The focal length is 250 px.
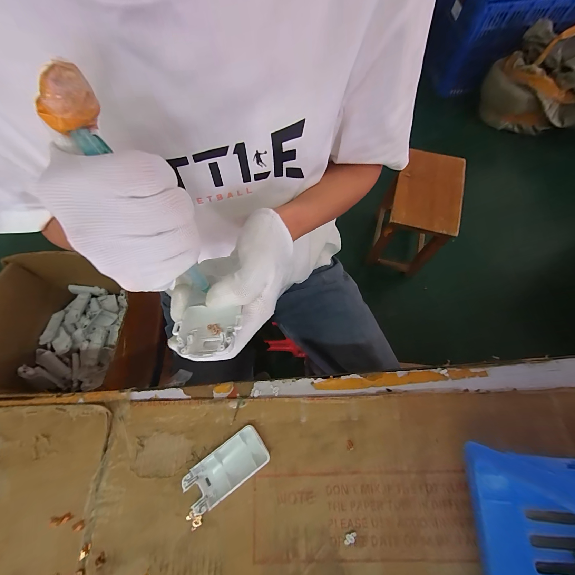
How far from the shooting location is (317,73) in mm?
188

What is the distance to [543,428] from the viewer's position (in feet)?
0.95

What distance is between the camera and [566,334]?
1117 mm

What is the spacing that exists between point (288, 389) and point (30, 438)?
0.32m

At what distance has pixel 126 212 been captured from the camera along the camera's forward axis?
13.6 cm

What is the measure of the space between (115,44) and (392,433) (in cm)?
42.1

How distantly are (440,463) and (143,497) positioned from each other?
341 millimetres

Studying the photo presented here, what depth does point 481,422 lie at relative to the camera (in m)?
0.30

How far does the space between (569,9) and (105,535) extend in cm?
210.3

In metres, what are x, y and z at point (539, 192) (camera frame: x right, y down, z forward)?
(1.215, -0.460, 1.228)

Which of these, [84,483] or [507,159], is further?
[507,159]

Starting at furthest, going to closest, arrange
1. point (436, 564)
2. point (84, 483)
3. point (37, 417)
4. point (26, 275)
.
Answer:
point (26, 275), point (37, 417), point (84, 483), point (436, 564)

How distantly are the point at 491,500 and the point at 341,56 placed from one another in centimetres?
41.5

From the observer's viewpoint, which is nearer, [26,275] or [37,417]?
[37,417]

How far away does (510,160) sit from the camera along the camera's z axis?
131.6 cm

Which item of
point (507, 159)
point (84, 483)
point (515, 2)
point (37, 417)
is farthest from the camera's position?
point (507, 159)

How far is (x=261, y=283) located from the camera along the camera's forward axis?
0.19m

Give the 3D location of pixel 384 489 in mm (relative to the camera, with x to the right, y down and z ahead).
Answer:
(109, 227, 287)

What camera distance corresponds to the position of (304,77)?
18.8 centimetres

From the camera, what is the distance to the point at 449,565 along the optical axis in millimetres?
256

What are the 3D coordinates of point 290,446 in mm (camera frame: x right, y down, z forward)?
(4, 190, 305)

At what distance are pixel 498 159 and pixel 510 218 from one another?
1.027 feet

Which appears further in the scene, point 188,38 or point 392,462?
point 392,462
